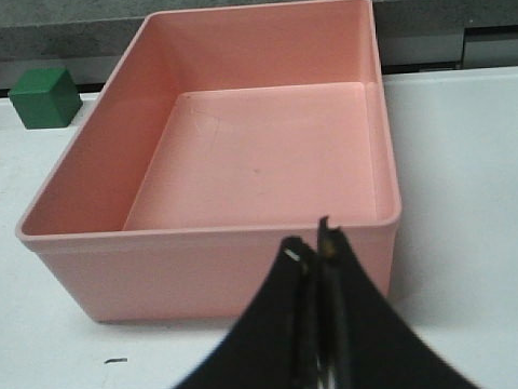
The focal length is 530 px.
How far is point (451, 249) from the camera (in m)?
0.416
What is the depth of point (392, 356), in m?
0.070
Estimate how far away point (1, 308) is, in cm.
41.2
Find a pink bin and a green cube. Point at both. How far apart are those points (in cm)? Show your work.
Pink bin: at (235, 129), depth ≈ 55.9 cm
Green cube: at (45, 98), depth ≈ 57.5 cm
Offset across the image ≈ 20.8 cm
Depth offset = 57.5 − 55.9 = 1.6 cm
Total distance = √(offset across the image² + depth offset²) = √(20.8² + 1.6²) = 20.9 cm
